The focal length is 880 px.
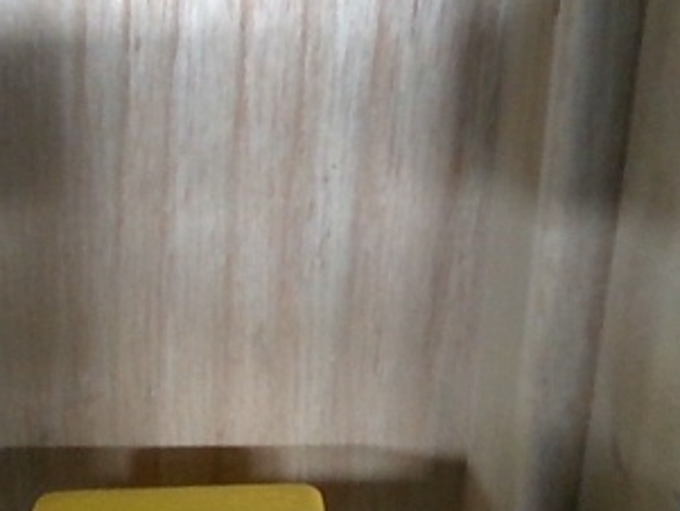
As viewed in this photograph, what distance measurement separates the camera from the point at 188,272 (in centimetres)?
15.5

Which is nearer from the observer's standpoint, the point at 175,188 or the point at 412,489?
the point at 175,188

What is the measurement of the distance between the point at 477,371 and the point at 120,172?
0.227 ft

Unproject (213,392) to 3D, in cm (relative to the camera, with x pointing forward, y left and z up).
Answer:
(16.3, 2.4, -2.6)

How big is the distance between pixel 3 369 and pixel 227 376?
1.66 inches

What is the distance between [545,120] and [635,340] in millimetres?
31

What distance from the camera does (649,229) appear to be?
0.107 m

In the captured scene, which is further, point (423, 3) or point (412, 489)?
point (412, 489)

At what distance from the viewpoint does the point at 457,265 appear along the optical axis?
14.7cm

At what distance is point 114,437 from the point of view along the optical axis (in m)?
0.160

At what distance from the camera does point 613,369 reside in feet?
0.380

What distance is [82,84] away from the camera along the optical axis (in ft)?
0.412

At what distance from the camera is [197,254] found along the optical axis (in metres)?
0.148

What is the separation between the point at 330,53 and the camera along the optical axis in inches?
4.97

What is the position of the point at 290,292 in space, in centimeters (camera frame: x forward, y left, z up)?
(14.4, 0.8, -0.6)

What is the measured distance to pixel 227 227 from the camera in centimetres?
13.5

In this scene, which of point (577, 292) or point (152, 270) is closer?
point (577, 292)

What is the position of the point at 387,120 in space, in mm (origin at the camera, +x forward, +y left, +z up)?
(131, -7, 20)

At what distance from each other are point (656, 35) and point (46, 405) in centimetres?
12.0

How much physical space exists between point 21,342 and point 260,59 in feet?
0.236

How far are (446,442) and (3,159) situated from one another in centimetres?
9.2
